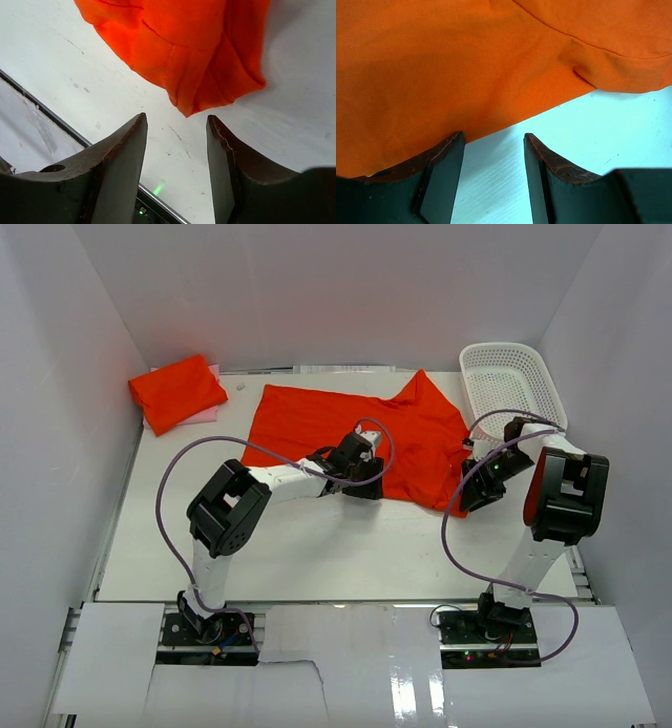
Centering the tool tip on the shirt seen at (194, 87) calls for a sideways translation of 1 centimetre right.
